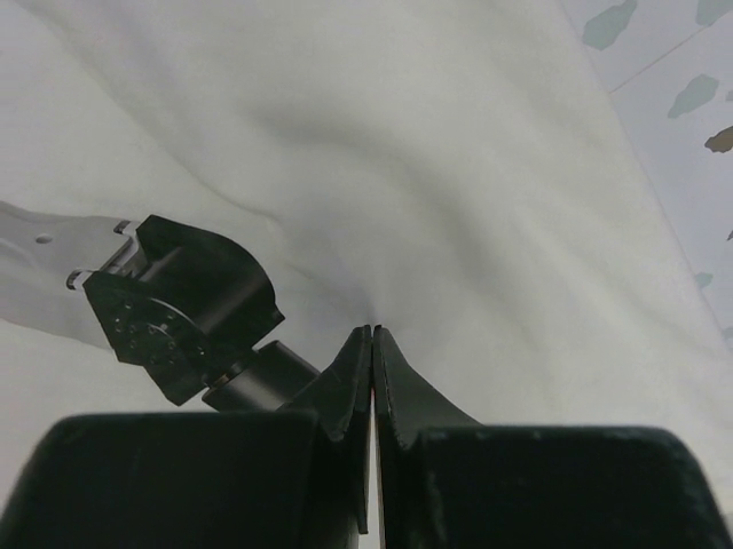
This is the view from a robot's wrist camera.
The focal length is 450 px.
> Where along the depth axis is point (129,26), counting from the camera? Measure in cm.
11.2 cm.
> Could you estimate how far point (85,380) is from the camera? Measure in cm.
15.3 cm.
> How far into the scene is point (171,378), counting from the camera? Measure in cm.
15.8 cm.
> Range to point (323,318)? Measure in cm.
15.7 cm.
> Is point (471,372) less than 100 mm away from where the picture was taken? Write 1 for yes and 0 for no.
0
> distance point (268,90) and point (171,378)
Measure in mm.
102 mm.
